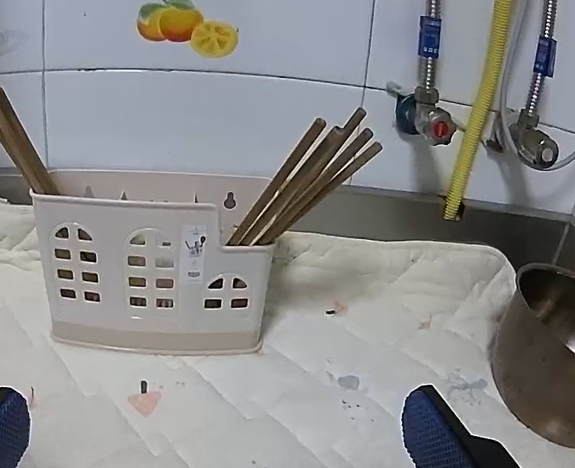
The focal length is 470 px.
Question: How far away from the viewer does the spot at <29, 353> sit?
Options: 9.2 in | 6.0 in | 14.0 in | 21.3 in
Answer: 14.0 in

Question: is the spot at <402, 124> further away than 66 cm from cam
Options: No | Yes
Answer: No

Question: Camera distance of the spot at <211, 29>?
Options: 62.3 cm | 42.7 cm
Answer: 42.7 cm

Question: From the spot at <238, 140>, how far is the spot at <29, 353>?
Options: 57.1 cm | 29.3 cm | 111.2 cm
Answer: 29.3 cm

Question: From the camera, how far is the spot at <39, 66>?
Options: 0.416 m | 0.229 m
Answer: 0.416 m

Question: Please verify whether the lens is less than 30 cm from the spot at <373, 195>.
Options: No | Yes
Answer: No

